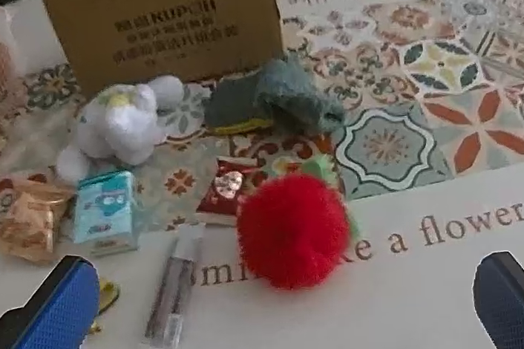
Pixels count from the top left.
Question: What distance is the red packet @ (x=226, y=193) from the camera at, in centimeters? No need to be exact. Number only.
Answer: 36

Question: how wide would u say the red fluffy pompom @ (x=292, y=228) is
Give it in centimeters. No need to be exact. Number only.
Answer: 8

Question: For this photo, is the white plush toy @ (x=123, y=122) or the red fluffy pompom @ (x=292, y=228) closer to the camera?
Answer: red fluffy pompom

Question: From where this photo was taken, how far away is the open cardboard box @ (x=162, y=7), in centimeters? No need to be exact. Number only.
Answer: 42

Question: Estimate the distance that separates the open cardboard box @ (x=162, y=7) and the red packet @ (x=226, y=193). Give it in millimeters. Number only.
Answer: 193

